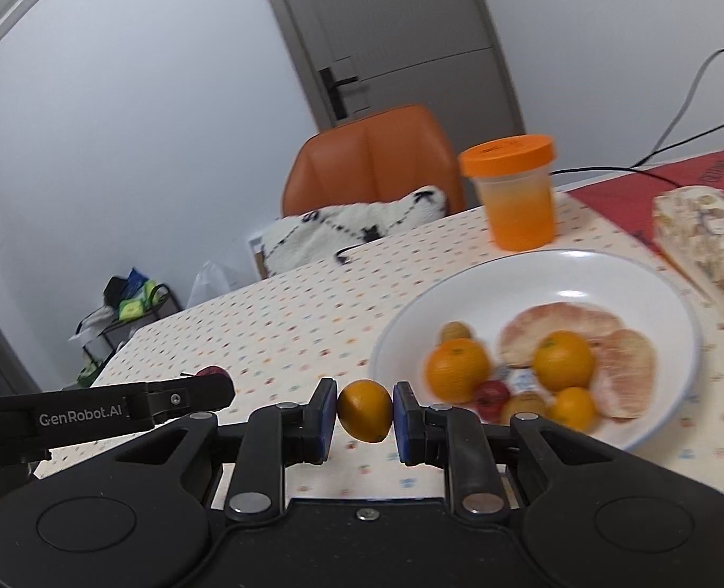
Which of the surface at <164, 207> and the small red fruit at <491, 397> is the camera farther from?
surface at <164, 207>
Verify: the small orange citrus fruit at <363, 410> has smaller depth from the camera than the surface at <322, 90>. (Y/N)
Y.
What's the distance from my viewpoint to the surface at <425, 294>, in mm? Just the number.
308
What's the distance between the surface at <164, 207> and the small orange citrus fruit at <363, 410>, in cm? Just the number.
194.2
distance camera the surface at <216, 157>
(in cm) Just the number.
166.0
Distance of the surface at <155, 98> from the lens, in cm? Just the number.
151.7
